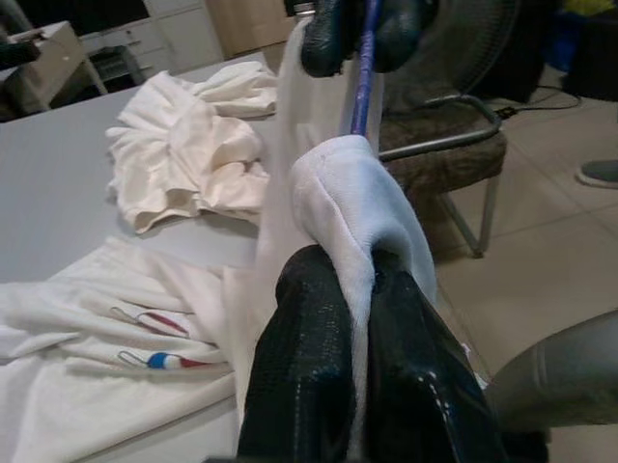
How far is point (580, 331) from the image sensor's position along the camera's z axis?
0.398m

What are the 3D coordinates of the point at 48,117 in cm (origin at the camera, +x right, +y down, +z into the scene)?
(-55.5, -24.4, 81.7)

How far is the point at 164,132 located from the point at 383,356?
597mm

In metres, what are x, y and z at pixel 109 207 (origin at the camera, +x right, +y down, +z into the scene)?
(-0.261, -0.032, 0.501)

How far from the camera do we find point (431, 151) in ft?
3.122

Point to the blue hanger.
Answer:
(365,68)

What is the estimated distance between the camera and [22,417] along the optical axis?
29.4 cm

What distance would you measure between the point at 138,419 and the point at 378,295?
0.279 meters

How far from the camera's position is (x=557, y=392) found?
1.343 ft

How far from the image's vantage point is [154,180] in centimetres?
50.1

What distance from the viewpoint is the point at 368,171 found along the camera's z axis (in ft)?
0.268

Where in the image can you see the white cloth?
[348,192]

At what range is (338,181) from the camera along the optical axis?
3.14 inches

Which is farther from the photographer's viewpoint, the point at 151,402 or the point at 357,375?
the point at 151,402

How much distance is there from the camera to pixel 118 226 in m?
0.467

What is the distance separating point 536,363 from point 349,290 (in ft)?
1.540

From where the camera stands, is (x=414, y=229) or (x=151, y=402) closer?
(x=414, y=229)

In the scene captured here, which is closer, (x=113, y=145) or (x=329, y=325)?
(x=329, y=325)

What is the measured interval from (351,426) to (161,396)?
0.893 ft
